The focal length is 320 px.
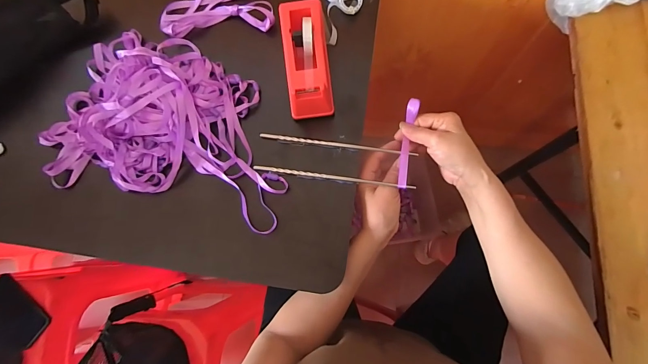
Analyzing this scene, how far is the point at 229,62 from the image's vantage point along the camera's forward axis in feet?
1.673

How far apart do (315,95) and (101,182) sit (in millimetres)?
357

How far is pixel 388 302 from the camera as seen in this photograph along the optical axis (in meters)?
1.073

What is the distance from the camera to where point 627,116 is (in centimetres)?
45.6

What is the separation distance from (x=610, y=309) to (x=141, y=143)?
665mm

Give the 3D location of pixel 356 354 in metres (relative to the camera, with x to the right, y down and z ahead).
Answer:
(0.036, 0.190, 0.355)

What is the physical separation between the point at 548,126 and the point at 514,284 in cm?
94.7

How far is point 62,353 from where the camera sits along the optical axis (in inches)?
30.51

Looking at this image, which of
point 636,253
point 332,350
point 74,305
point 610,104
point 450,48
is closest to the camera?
point 332,350

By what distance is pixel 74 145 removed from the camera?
488 millimetres

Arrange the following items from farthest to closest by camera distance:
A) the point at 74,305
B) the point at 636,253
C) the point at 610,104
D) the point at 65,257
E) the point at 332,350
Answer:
the point at 65,257 → the point at 74,305 → the point at 610,104 → the point at 636,253 → the point at 332,350

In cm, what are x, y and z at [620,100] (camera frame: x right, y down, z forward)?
(43.6, -12.0, 46.3)

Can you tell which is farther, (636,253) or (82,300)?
(82,300)

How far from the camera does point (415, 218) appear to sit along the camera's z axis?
119.2cm

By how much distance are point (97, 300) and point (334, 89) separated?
83.8cm

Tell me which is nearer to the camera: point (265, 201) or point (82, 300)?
point (265, 201)

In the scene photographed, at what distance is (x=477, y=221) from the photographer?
1.383 ft

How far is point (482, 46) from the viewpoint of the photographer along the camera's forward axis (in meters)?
0.680

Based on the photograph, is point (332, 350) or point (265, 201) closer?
point (332, 350)

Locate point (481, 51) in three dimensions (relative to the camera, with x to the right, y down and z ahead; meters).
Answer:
(0.348, -0.288, 0.697)

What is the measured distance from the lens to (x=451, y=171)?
416mm

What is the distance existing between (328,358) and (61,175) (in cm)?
45.6

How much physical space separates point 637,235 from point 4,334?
118.6 cm
